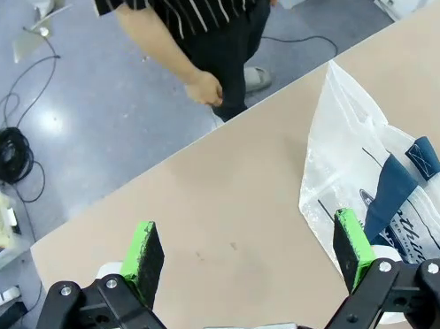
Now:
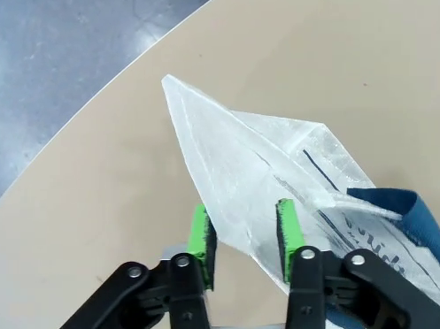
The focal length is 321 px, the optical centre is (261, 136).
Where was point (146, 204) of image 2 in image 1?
[249, 200]
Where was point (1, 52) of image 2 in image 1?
[95, 104]
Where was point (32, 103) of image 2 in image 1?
[118, 153]
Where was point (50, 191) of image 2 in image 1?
[174, 182]
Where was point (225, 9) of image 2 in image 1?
[316, 80]
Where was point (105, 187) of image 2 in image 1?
[221, 184]
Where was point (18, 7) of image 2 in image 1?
[116, 69]
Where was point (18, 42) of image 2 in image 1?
[113, 99]
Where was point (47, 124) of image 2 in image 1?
[129, 174]
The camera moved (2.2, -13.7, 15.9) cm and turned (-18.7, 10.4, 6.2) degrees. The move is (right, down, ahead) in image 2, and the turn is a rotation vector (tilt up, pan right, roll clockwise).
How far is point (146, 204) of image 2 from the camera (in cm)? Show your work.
Match in image 1: (249, 200)
Lens distortion: too large to triangulate
Estimated depth ~ 34.9 cm
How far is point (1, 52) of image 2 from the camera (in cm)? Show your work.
Match in image 1: (95, 104)
Lens distortion: too large to triangulate
Estimated depth ~ 114.6 cm
